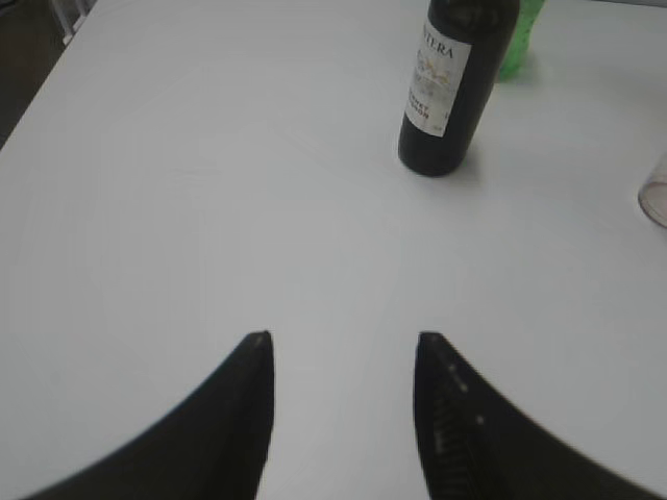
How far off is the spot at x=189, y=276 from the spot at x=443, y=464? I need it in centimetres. 30.2 cm
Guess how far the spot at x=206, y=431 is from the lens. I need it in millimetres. 78 mm
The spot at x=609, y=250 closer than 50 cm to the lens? Yes
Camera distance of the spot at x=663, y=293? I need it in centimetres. 37.9 cm
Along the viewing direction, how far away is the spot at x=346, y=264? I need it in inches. 15.0 in
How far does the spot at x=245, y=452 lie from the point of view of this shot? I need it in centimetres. 9.2 cm
